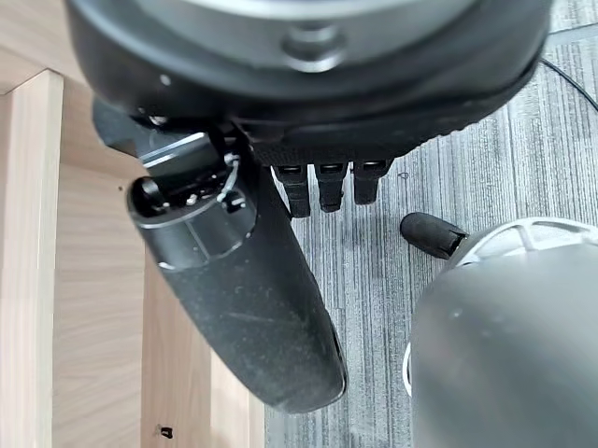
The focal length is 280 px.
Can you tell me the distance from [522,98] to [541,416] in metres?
0.65

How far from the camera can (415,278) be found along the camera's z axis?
1.842 ft

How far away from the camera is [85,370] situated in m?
0.54

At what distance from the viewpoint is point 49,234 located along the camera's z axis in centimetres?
31.0

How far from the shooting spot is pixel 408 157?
579 millimetres

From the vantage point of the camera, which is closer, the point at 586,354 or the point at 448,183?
the point at 586,354

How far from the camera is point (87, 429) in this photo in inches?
20.63

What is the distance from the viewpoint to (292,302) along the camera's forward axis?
0.250 feet

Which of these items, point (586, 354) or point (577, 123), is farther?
point (577, 123)

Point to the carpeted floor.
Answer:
[487,148]

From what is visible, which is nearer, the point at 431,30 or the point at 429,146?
the point at 431,30

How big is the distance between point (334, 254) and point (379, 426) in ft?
1.19

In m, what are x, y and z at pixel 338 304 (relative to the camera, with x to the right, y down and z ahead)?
(0.094, 0.159, 0.628)

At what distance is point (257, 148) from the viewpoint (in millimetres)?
65

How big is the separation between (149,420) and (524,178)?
0.92 metres

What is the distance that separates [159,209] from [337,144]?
0.04 metres

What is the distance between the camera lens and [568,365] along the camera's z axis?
0.07 m

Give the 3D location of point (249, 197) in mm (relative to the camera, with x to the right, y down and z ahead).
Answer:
(-11, -8, 63)
